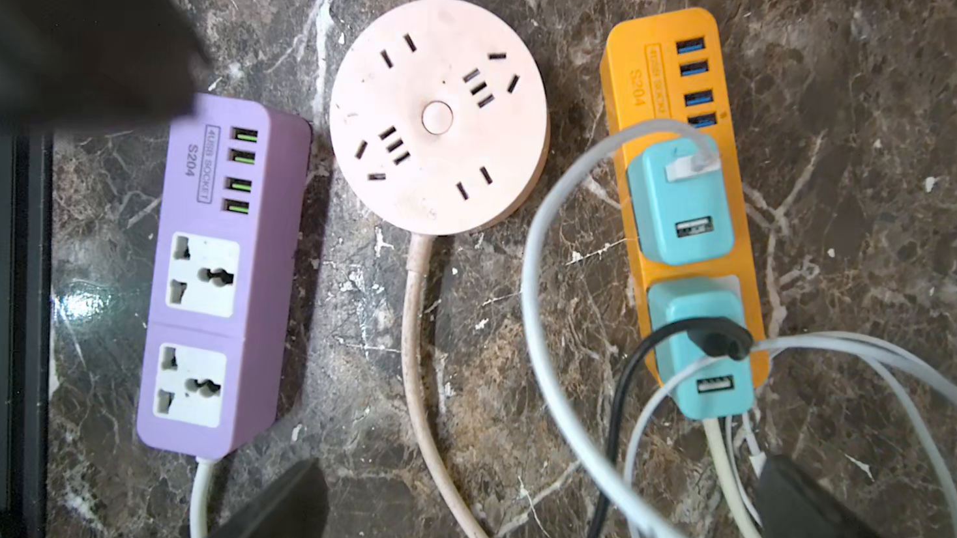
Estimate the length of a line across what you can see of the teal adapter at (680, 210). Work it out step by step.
Physical size ≈ 4.0 cm
Opposite edges: (667, 141), (691, 263)
Size in pixels = sqrt((691 - 667)^2 + (263 - 141)^2) = 124 px
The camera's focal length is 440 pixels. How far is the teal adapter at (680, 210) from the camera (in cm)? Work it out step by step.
Depth = focal length * physical size / size in pixels = 440 * 4.0 / 124 = 14.2 cm
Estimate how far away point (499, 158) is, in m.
0.197
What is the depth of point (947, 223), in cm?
21.6
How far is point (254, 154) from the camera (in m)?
0.204
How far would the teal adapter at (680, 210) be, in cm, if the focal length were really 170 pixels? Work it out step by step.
Depth = focal length * physical size / size in pixels = 170 * 4.0 / 124 = 5.5 cm
